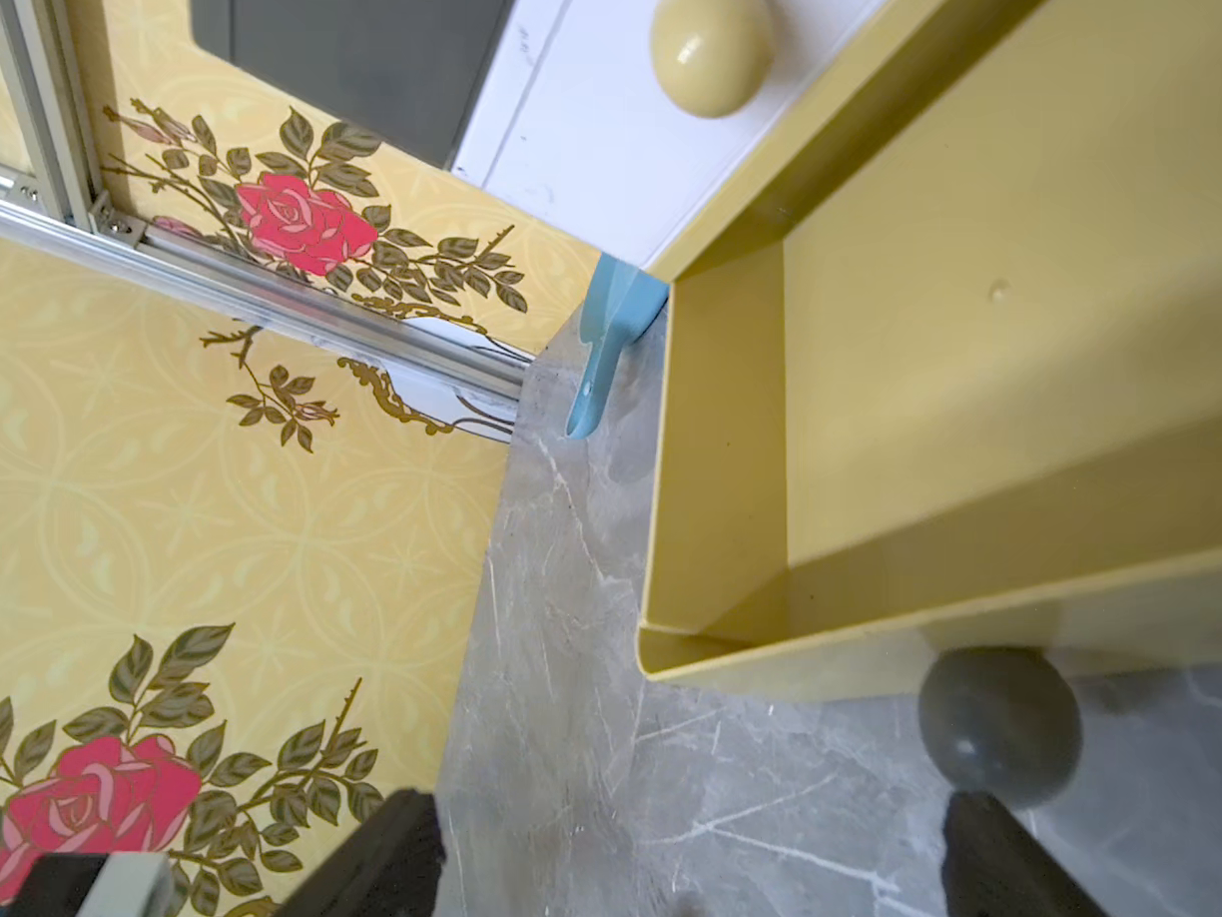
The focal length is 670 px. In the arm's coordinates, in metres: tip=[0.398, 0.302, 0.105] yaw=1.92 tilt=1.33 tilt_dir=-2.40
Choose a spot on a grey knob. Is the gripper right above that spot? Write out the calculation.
Grey knob: pixel (1000, 728)
Going straight down, the gripper lands at: (1091, 885)
Offset right in the picture ≈ 0.014 m (measured parallel to the ground, though from here the point appears left of the landing spot)
Offset up in the picture ≈ 0.019 m
Picture right, in the arm's axes = (cos(yaw), sin(yaw)) = (cos(1.92), sin(1.92)) = (-0.342, 0.940)
Picture up, in the arm's axes = (-sin(yaw), cos(yaw)) = (-0.940, -0.342)
Move = offset right × picture right + offset up × picture up = 0.014 × (-0.342, 0.940) + 0.019 × (-0.940, -0.342) = (-0.023, 0.007) m
Target = tip + move = (0.398, 0.302) + (-0.023, 0.007) = (0.375, 0.309) m
Distance to move = √((-0.023)² + 0.007²) = 0.024 m
Lined up (within 0.02 m)? 0.024 ≥ 0.02, so no
